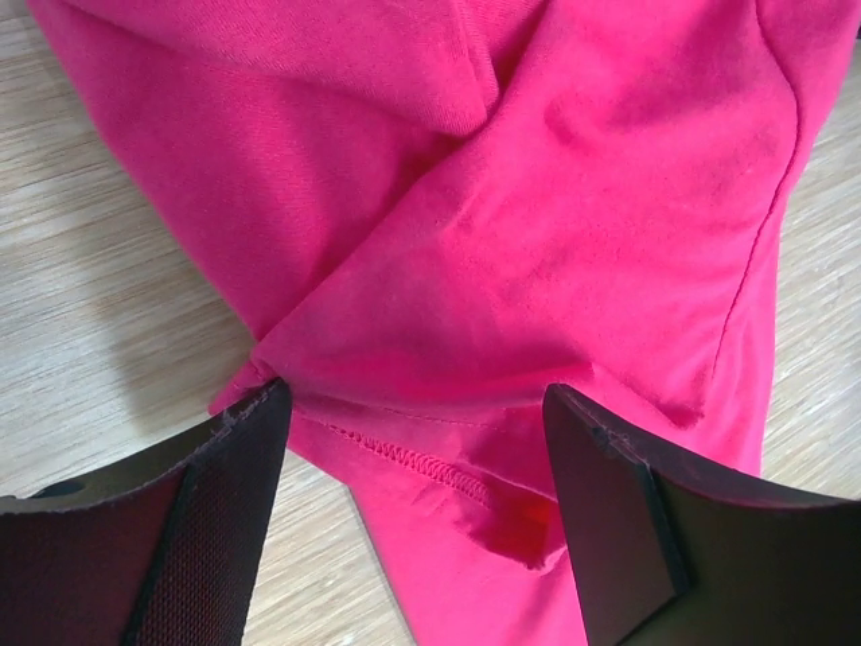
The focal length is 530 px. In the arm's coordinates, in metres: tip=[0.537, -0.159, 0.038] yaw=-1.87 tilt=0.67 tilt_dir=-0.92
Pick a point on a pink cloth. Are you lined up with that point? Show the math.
Pink cloth: at (455, 205)
Going straight down, the gripper lands at: (419, 390)
Error right in the image ~ 0.007 m
Error up in the image ~ 0.051 m
Image right, in the arm's axes = (cos(yaw), sin(yaw)) = (cos(-1.87), sin(-1.87)) = (-0.295, -0.956)
Image up, in the arm's axes = (-sin(yaw), cos(yaw)) = (0.956, -0.295)
Move = error right * image right + error up * image up = 0.007 * (-0.295, -0.956) + 0.051 * (0.956, -0.295) = (0.047, -0.022) m
New position = tip + move = (0.537, -0.159) + (0.047, -0.022) = (0.584, -0.181) m
Length of the move = sqrt(0.047**2 + (-0.022)**2) = 0.052 m
Lined up (within 0.02 m)? 0.052 >= 0.02, so no
